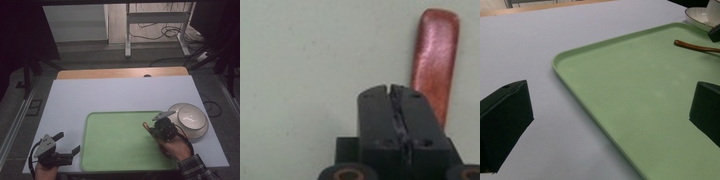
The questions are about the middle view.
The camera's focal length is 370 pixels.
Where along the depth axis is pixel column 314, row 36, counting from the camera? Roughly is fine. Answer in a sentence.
That's 155 millimeters.

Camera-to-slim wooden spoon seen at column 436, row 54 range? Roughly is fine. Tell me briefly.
Approximately 146 millimeters.

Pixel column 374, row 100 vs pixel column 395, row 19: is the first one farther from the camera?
No.

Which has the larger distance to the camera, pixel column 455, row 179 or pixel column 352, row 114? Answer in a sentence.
Pixel column 352, row 114 is farther.

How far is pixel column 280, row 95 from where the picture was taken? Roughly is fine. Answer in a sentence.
Its depth is about 147 millimeters.

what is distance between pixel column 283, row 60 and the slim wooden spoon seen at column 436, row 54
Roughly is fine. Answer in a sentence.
It comes to 61 millimeters.

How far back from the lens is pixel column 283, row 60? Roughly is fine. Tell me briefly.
Roughly 152 millimeters from the viewpoint.

